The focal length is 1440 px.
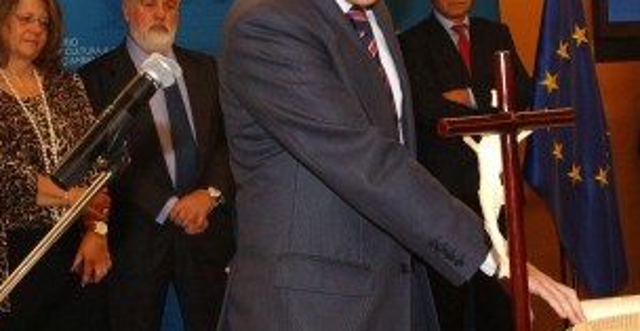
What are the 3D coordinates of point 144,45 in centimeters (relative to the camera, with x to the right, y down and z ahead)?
(-59, -40, 477)

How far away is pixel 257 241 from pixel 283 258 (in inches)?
2.8

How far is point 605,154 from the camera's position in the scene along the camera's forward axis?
6.12 metres

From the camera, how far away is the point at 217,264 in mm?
4841

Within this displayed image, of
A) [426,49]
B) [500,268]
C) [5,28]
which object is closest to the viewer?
[500,268]

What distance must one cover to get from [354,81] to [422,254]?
1.10ft

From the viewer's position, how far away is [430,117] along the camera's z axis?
539 cm

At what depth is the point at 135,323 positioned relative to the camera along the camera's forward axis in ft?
15.4

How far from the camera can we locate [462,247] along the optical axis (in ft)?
6.94

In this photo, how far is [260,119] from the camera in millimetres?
2297

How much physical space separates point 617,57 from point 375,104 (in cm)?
548

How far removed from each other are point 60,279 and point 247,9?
2339 mm

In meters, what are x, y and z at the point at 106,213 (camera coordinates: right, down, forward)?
(-0.69, 0.16, 4.63)

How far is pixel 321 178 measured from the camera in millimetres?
2217

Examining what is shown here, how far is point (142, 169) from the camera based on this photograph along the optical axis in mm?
4760

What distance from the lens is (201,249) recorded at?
15.7ft

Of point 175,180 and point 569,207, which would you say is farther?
point 569,207

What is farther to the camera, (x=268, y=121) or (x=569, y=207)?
(x=569, y=207)

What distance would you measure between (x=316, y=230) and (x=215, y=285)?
258 cm

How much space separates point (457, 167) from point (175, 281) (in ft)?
4.00

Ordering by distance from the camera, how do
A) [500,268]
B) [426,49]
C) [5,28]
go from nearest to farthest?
1. [500,268]
2. [5,28]
3. [426,49]

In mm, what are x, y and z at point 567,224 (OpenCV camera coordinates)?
(1036, 247, 6033)
